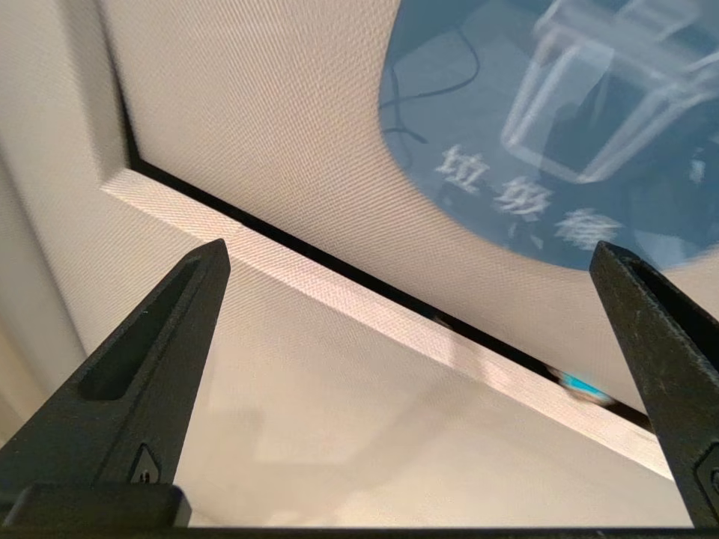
The surface at (709, 221) and the surface at (429, 334) sit about 9.7 cm from each other.
The estimated depth of the surface at (414, 120) from the camera is 12.4 cm.
Given the surface at (518, 391) and the surface at (469, 113), the farther one from the lens is the surface at (518, 391).
Along the camera's viewing axis, the surface at (504, 35) is 10.1 cm out.
The distance between the camera and the surface at (709, 221) comes out to 11.6 cm.
